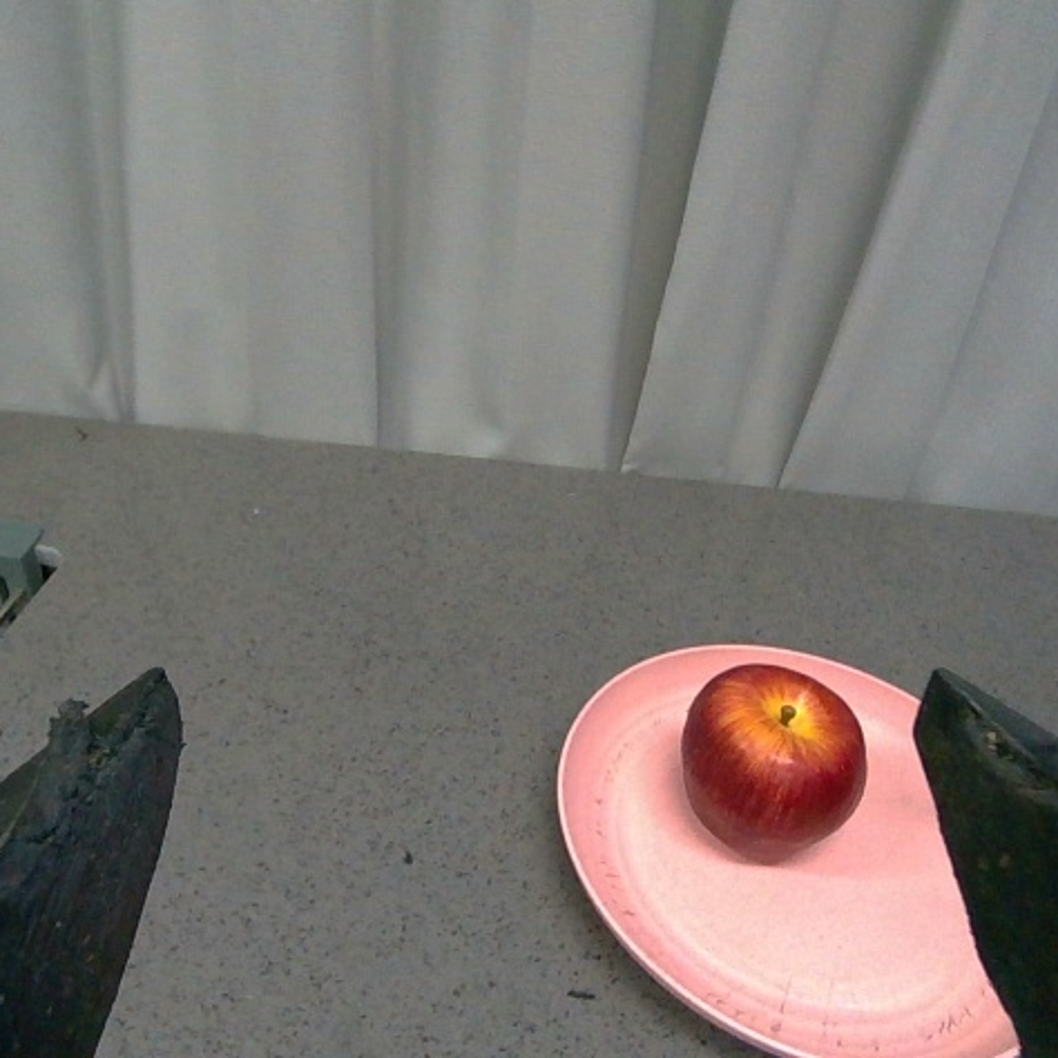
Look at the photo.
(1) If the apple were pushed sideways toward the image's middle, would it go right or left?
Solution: left
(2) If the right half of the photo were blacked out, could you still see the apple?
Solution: no
